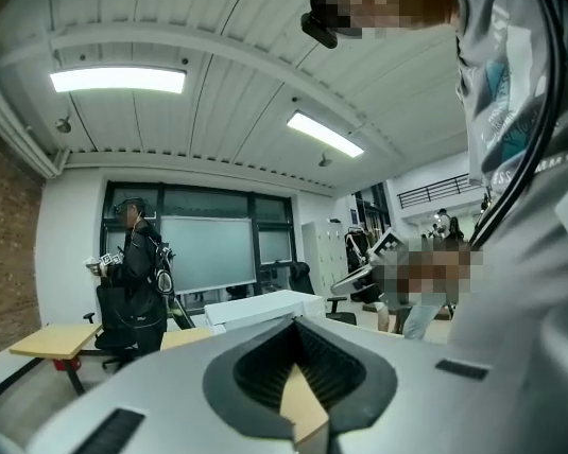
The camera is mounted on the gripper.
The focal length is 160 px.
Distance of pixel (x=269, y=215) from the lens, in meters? 3.250 meters
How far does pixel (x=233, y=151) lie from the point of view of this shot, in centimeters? 214.8 centimeters
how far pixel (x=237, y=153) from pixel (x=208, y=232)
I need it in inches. 52.6 inches
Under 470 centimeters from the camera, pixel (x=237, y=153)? yes
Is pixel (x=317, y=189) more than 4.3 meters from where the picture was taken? no
